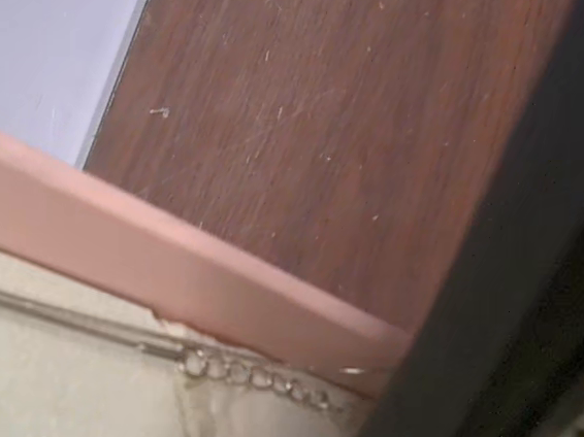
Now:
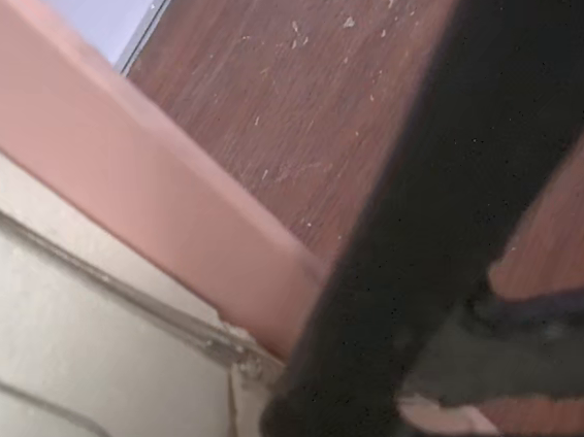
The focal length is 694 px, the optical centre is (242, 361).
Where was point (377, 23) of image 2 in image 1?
out of view
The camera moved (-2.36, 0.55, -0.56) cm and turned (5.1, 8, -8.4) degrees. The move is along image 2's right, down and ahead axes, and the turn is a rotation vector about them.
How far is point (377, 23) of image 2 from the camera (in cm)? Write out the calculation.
Match in image 1: out of view, so can't triangulate
Depth by eye ≈ 32.4 cm
